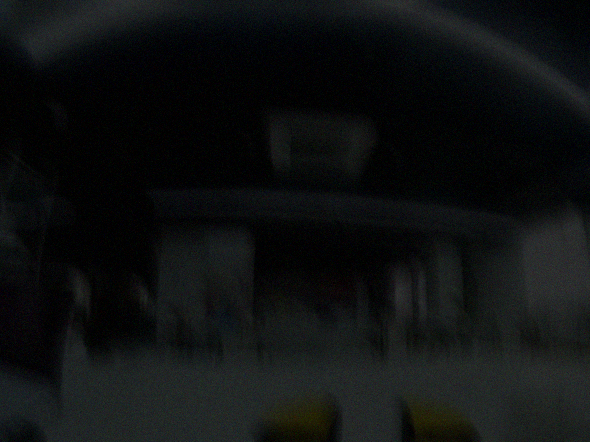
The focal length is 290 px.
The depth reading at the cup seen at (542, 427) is 0.15 m.
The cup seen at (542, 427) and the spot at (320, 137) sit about 2.62 m from each other.
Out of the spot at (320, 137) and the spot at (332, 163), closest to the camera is the spot at (320, 137).
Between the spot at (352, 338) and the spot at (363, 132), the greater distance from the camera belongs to the spot at (363, 132).
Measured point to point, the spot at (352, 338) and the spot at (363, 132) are 1.84 m apart.
